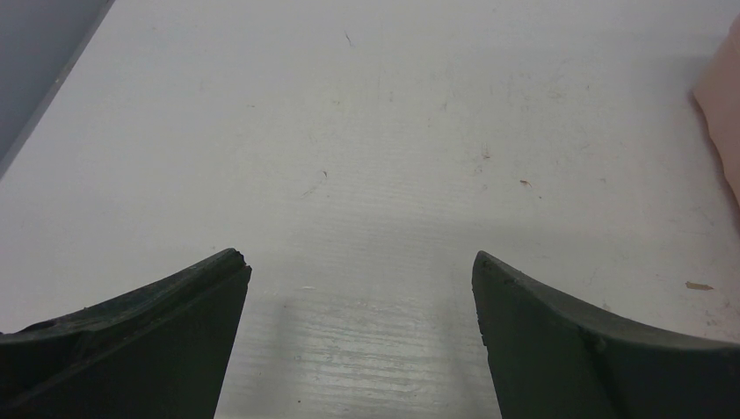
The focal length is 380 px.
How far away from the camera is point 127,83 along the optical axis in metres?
0.26

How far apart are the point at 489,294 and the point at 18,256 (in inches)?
9.48

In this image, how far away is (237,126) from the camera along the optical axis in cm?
24.1

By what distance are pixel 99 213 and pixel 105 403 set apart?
7.21 inches

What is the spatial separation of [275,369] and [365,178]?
11.1 cm

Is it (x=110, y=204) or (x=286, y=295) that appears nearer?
(x=286, y=295)

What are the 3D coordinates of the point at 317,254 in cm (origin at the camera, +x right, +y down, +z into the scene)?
(-2.7, 2.4, 19.9)

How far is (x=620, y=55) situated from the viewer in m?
0.27

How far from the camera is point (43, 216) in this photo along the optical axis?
212 mm

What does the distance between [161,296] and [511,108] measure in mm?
225

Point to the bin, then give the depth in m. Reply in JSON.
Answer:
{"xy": [724, 95], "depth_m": 0.209}

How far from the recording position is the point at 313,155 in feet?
0.75

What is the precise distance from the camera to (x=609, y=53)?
0.27 meters

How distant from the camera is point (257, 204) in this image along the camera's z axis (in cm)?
21.4

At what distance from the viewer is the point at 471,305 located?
0.19 meters

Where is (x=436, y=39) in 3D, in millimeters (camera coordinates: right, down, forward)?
(48, -122, 275)

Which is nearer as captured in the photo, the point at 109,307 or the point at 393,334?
the point at 109,307

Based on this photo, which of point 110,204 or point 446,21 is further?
point 446,21
